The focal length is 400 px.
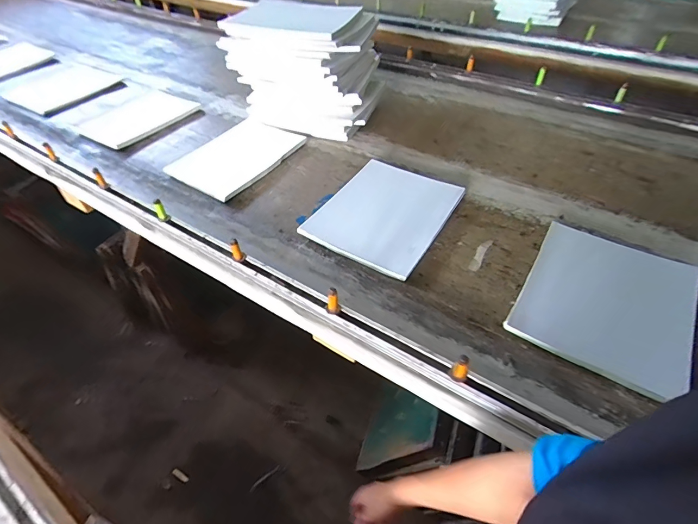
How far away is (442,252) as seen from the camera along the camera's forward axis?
713 mm

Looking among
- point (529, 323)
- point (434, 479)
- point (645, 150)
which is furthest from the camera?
point (645, 150)

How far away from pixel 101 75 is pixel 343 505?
1.55 m

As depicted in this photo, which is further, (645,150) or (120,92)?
(120,92)

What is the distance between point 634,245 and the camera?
2.362 ft

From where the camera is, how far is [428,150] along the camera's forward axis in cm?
94.9

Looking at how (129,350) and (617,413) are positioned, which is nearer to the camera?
(617,413)

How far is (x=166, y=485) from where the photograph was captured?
1.22 meters

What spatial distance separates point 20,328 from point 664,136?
2308mm

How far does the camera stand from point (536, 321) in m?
0.59

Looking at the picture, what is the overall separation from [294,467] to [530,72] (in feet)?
5.34

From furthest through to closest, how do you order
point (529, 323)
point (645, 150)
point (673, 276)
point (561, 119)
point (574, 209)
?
point (561, 119)
point (645, 150)
point (574, 209)
point (673, 276)
point (529, 323)

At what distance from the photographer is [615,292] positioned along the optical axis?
2.152 feet

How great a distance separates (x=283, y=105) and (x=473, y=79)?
0.57m

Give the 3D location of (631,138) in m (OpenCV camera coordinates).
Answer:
(0.686, -0.301, 1.006)

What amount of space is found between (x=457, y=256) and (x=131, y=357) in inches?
54.55

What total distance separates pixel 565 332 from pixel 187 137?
35.98 inches

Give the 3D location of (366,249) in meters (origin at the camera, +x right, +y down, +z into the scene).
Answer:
(0.028, -0.022, 0.684)

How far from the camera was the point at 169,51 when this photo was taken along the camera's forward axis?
141.6cm

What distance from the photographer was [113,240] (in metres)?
1.29

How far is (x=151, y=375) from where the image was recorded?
1.48 meters

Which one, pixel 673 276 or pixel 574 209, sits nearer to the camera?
pixel 673 276

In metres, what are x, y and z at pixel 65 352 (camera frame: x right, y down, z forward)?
(-1.132, 0.361, 1.539)
